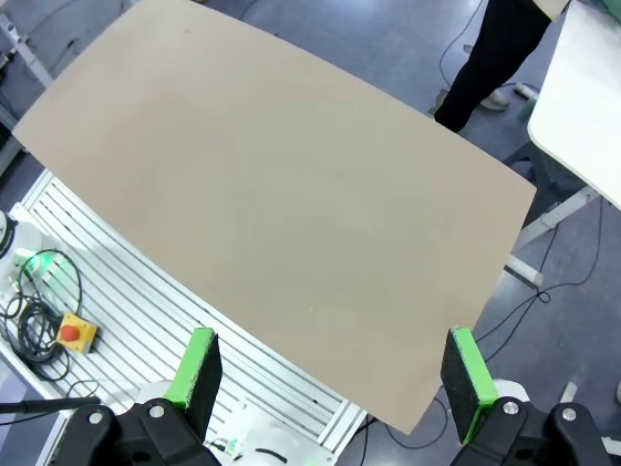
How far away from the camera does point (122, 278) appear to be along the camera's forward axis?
87.8cm

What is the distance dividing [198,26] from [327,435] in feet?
3.434

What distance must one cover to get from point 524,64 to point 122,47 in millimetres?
2188

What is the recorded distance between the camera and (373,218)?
0.781 metres

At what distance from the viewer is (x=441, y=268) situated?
0.751 metres

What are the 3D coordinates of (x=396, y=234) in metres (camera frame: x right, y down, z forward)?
(0.168, 0.002, 0.772)

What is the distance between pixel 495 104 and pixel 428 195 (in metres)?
1.469

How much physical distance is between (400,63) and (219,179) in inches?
62.74

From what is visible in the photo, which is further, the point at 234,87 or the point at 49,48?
the point at 49,48

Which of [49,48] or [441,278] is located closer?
[441,278]

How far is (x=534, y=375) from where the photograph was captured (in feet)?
4.945

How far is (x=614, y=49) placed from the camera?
3.227 feet

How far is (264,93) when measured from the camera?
2.854ft

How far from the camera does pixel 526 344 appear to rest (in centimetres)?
155.1

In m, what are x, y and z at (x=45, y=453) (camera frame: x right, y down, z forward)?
(-0.622, 0.513, 0.688)

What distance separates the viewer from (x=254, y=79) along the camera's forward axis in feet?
2.896

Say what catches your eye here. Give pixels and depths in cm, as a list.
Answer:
- towel (616,0): 99.9 cm

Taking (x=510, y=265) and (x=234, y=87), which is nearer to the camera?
(x=234, y=87)
